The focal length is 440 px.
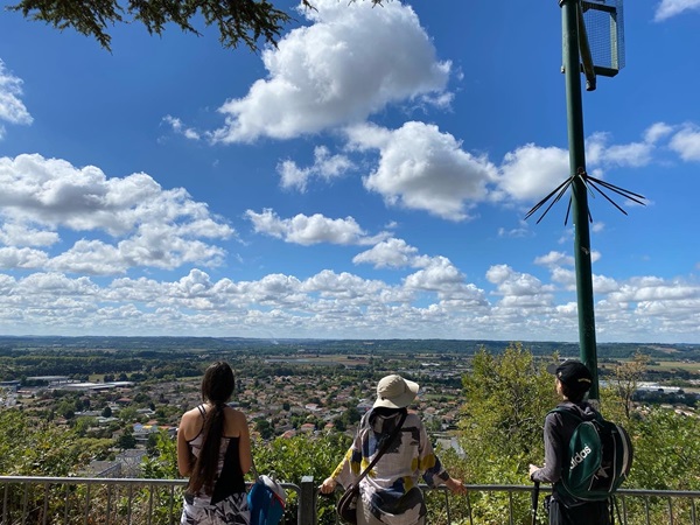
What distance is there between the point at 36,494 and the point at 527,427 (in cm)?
2532

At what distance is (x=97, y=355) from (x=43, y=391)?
4122cm

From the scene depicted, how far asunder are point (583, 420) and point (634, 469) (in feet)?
35.7

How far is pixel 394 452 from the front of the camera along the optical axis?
8.59ft

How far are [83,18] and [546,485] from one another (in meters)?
5.47

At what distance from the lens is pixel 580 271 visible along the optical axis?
2791 millimetres

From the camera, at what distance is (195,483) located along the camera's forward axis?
262 cm

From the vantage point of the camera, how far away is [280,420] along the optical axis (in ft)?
60.5

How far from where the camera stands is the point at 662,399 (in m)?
32.7

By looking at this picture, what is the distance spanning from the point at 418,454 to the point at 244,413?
1.11 meters

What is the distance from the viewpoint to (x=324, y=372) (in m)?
57.8

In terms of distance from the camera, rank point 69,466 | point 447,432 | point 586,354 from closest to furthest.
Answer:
point 586,354 < point 69,466 < point 447,432

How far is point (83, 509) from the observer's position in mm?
5680

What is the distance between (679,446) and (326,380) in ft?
125

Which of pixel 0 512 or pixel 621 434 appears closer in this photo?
pixel 621 434

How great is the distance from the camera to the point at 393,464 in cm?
262

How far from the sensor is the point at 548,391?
25.9 metres

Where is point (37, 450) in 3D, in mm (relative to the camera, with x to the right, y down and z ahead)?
(-4924, 2973, 6930)

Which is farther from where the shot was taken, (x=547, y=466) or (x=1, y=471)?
(x=1, y=471)

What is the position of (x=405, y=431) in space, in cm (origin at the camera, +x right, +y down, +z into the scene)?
(34, 102, 266)

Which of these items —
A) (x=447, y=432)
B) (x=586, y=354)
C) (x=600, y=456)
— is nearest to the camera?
(x=600, y=456)

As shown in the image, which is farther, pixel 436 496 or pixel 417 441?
pixel 436 496

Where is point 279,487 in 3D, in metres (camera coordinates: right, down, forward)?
(-0.46, 1.47, 2.87)
